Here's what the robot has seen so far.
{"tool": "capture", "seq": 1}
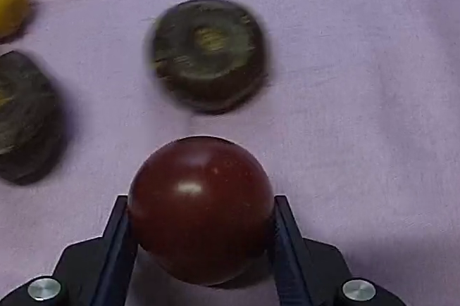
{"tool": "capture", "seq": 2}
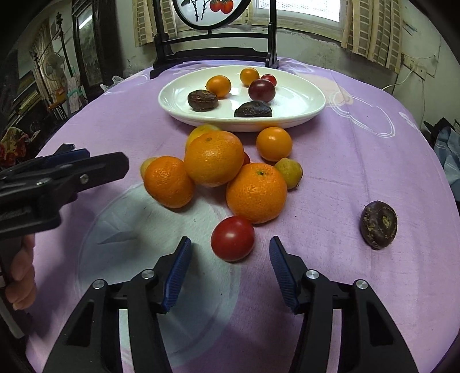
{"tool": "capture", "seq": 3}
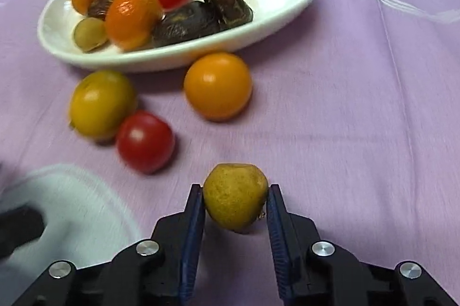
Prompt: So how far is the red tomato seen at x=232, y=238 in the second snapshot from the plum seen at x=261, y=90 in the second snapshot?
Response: In the real scene, the red tomato seen at x=232, y=238 in the second snapshot and the plum seen at x=261, y=90 in the second snapshot are separated by 20.9 centimetres, point to point.

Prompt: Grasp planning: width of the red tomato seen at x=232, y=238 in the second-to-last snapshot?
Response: For the red tomato seen at x=232, y=238 in the second-to-last snapshot, the width is 2.9 centimetres.

